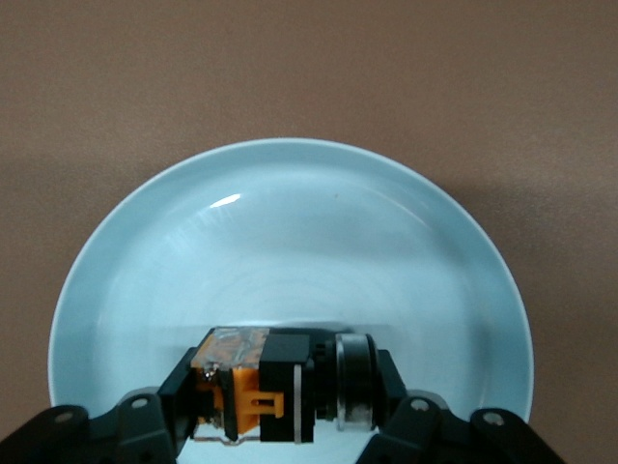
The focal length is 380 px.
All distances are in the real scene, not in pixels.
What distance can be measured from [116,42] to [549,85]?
0.571ft

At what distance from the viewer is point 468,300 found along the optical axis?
0.147 meters

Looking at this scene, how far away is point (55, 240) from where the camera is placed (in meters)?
0.157

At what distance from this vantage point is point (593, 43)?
0.146 meters

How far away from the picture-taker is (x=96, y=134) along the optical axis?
152 millimetres

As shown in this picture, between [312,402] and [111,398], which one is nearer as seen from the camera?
[312,402]

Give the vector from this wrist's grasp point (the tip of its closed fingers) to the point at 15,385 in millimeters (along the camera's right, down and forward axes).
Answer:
(-121, 4, 0)

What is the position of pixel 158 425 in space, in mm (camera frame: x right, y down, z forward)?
(-40, 50, 97)

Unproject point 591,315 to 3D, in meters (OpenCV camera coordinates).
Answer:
(0.120, 0.034, 0.159)

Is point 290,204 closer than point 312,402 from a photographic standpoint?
No

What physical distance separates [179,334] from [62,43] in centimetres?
12.7

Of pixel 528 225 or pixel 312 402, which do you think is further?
pixel 528 225

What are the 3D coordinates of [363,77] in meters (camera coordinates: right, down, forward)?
(0.020, -0.063, 0.149)

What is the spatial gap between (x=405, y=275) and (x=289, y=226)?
1.99 inches

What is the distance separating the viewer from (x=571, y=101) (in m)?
0.149

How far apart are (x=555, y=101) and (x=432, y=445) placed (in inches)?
5.42

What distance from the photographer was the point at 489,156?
15.2 cm

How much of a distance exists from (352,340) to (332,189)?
0.188ft

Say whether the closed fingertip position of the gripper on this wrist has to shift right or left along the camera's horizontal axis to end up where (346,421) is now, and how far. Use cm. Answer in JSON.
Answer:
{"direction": "right", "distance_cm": 2.2}

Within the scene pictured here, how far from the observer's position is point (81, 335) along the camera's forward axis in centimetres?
14.9

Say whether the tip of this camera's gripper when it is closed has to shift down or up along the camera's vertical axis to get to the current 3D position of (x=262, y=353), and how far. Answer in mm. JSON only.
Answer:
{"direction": "up", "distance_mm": 22}

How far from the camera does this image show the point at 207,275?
0.154 m

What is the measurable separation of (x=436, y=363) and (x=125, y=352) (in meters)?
0.131

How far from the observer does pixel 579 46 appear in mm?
146

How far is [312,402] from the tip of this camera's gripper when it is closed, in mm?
41
